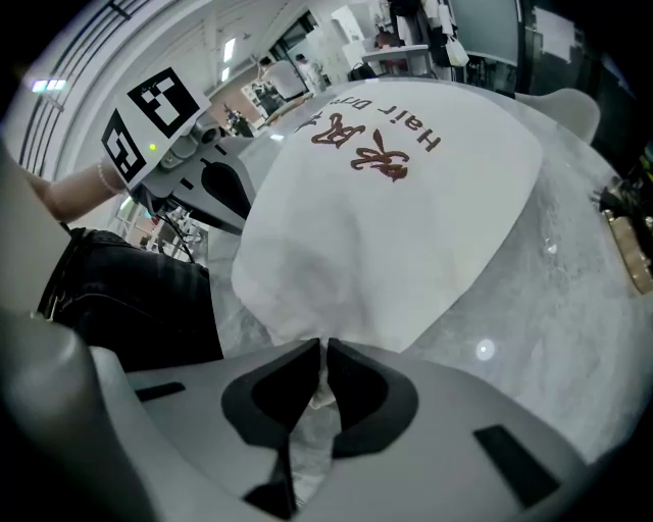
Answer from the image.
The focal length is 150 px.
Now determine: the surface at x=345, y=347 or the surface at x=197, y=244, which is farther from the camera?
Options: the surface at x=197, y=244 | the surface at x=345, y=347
the surface at x=197, y=244
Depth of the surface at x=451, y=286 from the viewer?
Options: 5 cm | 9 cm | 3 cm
9 cm
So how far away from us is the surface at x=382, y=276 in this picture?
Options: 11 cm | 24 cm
11 cm
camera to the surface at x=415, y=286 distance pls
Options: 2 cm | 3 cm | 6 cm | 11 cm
11 cm
